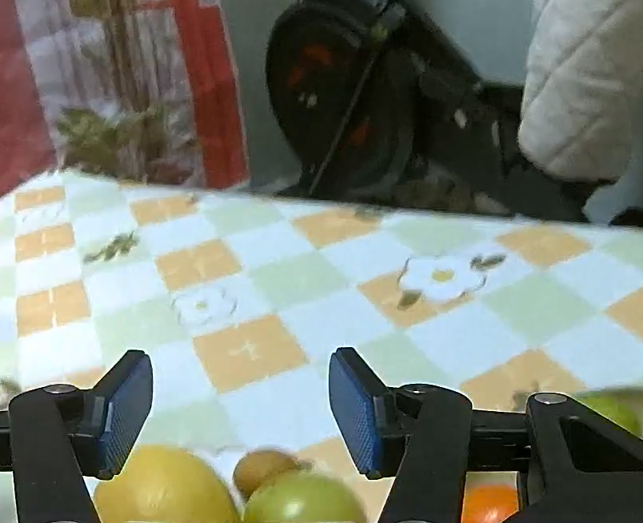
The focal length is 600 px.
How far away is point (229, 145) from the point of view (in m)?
1.174

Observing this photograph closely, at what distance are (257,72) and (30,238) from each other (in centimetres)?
112.4

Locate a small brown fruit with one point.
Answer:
(265, 467)

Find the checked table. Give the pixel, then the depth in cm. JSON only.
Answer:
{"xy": [509, 287], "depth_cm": 36.7}

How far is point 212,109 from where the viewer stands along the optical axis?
111.9 centimetres

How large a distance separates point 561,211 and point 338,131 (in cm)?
53.4

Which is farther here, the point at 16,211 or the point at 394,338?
the point at 16,211

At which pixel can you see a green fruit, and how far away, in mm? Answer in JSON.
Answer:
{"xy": [305, 499], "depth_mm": 205}

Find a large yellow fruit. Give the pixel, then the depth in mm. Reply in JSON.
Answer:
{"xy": [165, 487], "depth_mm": 203}

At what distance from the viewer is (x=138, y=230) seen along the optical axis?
0.479 m

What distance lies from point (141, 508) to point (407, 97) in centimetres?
107.7

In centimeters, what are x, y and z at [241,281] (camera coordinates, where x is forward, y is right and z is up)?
(40.6, -5.4, -1.3)

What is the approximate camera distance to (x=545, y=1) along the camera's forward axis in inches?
26.65

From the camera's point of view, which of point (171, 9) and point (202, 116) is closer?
point (171, 9)

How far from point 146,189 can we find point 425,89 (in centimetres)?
50.5

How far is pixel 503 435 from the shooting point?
9.1 cm

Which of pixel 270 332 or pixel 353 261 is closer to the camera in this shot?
pixel 270 332

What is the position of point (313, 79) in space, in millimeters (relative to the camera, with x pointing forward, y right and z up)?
(1304, -14, 407)

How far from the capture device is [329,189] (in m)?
1.454

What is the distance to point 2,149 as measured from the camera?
0.879 meters

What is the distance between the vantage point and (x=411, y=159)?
1.249 meters
